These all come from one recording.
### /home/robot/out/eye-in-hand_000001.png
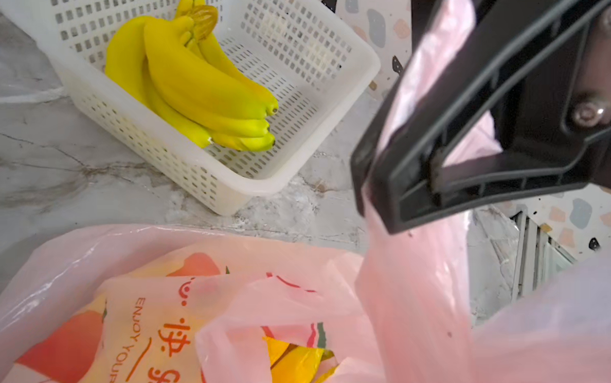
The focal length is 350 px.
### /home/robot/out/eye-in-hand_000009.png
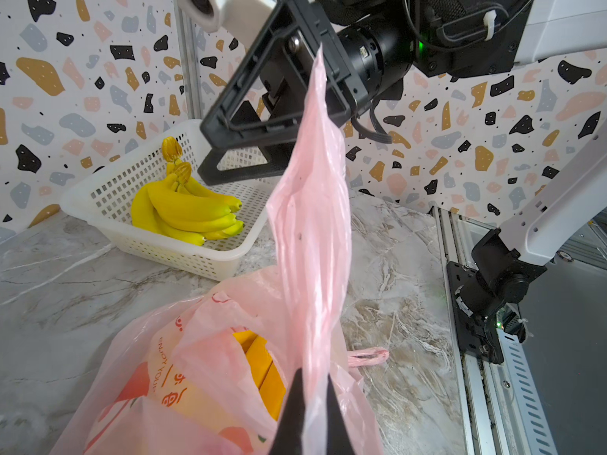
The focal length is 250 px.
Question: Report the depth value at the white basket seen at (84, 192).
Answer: 37.7 cm

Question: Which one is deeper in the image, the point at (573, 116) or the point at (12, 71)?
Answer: the point at (573, 116)

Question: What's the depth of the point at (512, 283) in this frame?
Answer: 37.3 cm

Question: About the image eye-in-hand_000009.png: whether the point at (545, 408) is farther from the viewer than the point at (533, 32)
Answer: yep

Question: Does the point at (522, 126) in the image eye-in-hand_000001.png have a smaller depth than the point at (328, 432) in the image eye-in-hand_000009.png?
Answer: nope

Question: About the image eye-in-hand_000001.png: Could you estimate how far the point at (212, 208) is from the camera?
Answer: 37.1 cm

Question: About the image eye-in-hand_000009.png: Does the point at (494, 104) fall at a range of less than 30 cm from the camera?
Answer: nope

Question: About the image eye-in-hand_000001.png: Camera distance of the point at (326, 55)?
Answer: 53.7 cm

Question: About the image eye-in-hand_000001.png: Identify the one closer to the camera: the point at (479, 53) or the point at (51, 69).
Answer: the point at (479, 53)

